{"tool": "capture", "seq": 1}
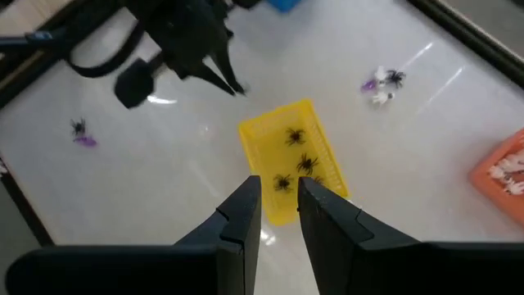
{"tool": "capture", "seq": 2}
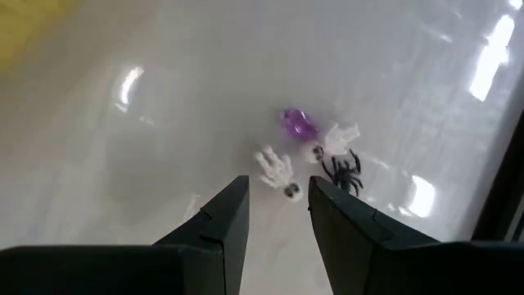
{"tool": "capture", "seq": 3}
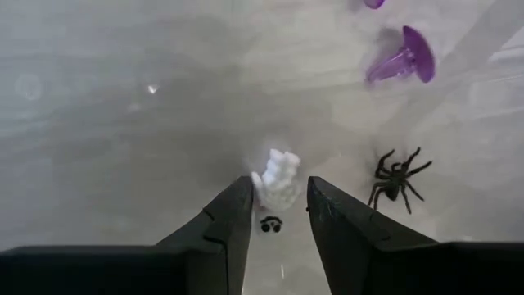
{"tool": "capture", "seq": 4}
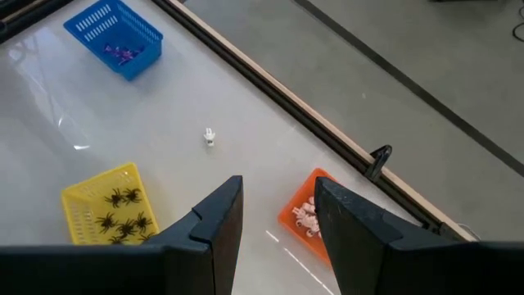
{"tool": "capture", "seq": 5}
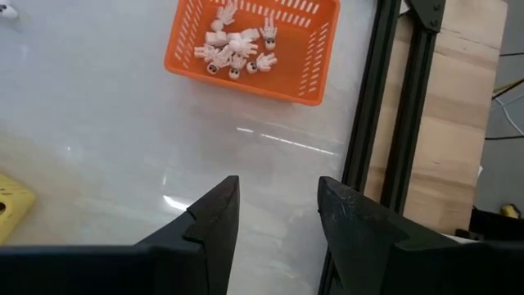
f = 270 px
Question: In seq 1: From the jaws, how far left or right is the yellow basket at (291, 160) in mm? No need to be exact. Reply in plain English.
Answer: 39 mm right to line up with the yellow basket at (291, 160).

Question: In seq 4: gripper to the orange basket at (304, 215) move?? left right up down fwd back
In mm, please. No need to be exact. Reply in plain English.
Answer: 66 mm right, 214 mm down and 290 mm forward.

